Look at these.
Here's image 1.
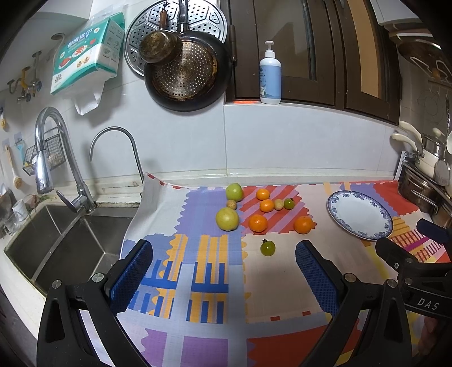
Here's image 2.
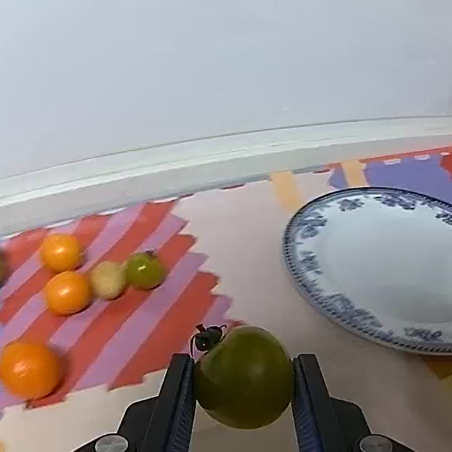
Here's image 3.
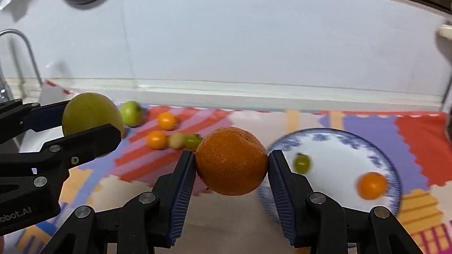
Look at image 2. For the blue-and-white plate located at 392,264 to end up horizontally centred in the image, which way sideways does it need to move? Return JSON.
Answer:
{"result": "left"}
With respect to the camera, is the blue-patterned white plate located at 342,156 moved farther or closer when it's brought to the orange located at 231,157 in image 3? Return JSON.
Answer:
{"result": "closer"}
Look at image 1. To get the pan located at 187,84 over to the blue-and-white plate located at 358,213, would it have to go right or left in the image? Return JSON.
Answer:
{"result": "right"}
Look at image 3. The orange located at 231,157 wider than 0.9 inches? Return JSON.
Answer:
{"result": true}
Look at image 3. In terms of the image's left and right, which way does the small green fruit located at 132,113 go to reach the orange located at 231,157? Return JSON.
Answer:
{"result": "right"}
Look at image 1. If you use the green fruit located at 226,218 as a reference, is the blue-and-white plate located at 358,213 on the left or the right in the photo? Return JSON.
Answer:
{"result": "right"}
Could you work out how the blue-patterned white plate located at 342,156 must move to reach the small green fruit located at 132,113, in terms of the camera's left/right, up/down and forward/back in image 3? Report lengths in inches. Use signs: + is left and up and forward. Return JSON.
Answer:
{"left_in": 13.8, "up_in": 2.4, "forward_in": 2.5}
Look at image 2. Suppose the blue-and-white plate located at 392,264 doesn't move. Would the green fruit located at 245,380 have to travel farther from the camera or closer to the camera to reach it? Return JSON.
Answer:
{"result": "farther"}
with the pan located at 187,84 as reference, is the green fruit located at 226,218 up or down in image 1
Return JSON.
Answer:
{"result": "down"}
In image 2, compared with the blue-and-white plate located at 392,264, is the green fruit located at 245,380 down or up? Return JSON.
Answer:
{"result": "down"}
